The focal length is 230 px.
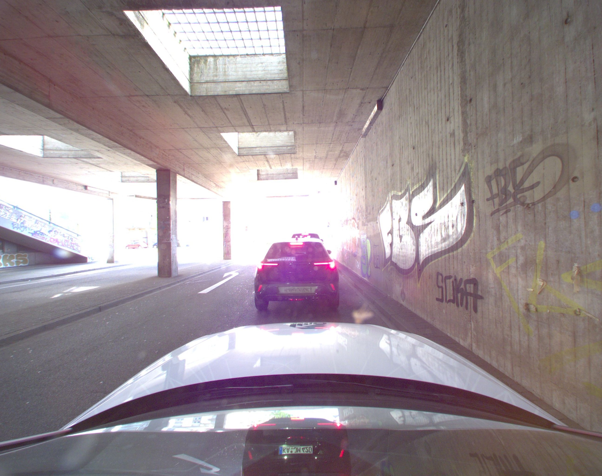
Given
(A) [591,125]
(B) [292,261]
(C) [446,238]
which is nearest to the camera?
(A) [591,125]

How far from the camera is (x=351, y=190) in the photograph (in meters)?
9.42

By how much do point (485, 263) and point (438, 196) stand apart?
126cm

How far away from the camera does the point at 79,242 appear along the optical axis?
1505 centimetres

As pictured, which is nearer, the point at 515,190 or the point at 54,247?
the point at 515,190

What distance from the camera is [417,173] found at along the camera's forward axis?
406 cm

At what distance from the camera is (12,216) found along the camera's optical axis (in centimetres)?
1159

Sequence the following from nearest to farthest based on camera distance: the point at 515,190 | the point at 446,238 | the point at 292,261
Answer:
the point at 515,190, the point at 446,238, the point at 292,261

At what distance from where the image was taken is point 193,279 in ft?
28.3

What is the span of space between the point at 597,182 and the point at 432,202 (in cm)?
200

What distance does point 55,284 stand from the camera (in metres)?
8.28

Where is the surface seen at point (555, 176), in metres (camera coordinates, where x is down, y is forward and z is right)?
(-0.48, 1.84, 2.04)

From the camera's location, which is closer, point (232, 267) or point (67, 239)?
point (232, 267)

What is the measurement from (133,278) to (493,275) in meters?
11.0

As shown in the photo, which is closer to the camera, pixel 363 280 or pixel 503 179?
pixel 503 179

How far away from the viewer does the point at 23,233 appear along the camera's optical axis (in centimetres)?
1203

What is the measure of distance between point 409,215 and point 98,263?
19.5m

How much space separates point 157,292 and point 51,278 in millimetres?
8514

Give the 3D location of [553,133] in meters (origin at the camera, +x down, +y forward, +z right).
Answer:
(-0.83, 1.85, 2.04)

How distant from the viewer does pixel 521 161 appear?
83.2 inches

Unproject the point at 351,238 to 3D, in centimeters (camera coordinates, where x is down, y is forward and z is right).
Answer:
(8, 988, 202)

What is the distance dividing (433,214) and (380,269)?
9.36ft

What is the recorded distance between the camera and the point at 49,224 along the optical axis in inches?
520
